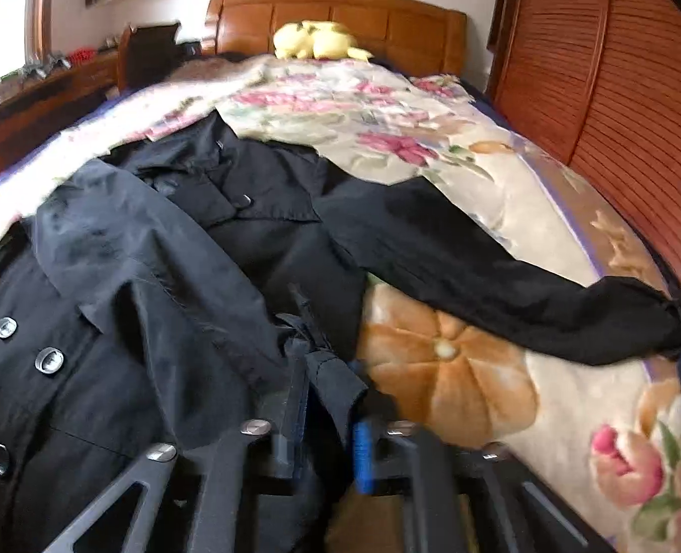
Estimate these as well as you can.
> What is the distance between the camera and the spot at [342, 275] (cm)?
24.8 centimeters
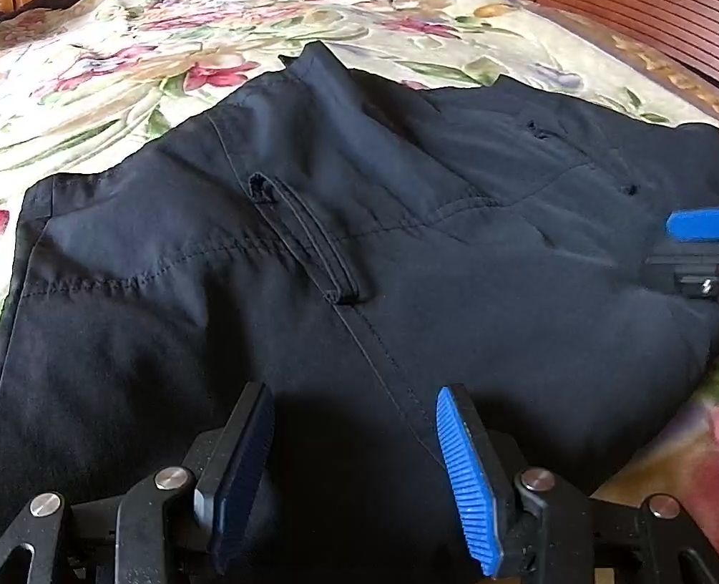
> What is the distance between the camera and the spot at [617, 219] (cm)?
19.5 centimeters
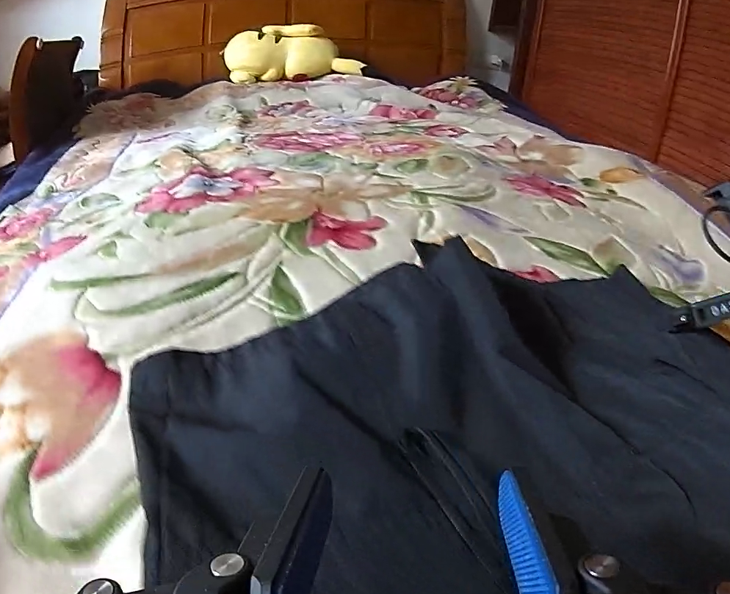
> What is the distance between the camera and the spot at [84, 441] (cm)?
23.0 centimeters
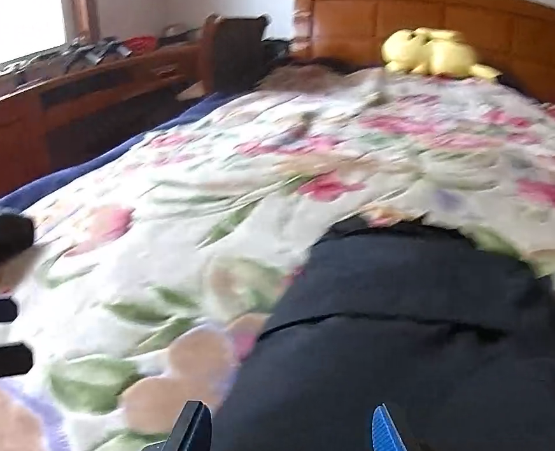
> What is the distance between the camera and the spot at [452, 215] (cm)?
52.3 centimeters
